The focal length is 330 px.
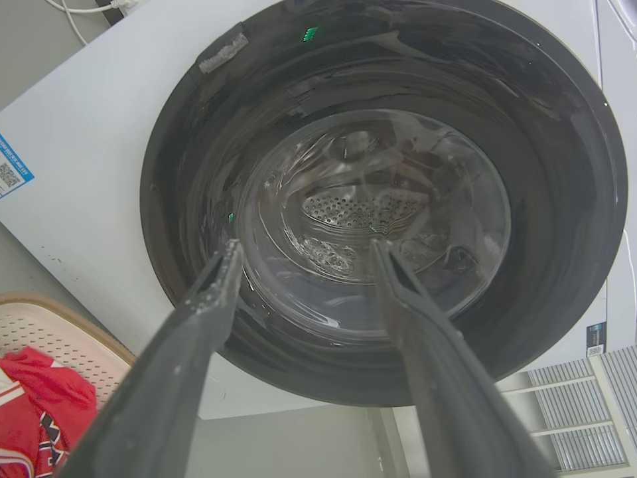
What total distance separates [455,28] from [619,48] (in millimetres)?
167

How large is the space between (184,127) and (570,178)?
1.175 feet

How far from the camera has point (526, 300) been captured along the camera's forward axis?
361 mm

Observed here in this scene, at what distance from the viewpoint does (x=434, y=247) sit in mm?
418

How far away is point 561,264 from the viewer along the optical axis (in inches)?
12.91

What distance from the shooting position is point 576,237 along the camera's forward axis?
1.013ft

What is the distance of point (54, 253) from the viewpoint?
1.538 feet

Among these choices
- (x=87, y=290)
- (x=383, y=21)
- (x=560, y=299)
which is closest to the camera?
(x=383, y=21)

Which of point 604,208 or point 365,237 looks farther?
point 365,237

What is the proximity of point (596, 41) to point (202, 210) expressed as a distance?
408mm

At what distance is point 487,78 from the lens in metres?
0.257

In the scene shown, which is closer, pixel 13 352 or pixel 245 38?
pixel 245 38

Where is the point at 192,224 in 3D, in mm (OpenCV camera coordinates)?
(-143, -16, 366)

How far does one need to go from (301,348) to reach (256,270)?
0.131 meters

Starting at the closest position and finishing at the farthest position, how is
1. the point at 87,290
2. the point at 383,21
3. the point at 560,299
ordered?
the point at 383,21
the point at 560,299
the point at 87,290

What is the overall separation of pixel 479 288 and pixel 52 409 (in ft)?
1.789

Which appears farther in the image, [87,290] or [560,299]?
[87,290]

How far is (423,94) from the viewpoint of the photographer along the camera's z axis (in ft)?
0.902

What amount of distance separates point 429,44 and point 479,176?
0.453 feet

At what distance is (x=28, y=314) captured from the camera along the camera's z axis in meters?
0.346

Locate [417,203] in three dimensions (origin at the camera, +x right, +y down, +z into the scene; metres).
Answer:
(0.120, -0.044, 0.398)

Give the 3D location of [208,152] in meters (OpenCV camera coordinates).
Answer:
(-0.109, -0.086, 0.320)

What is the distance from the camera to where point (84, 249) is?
455 mm
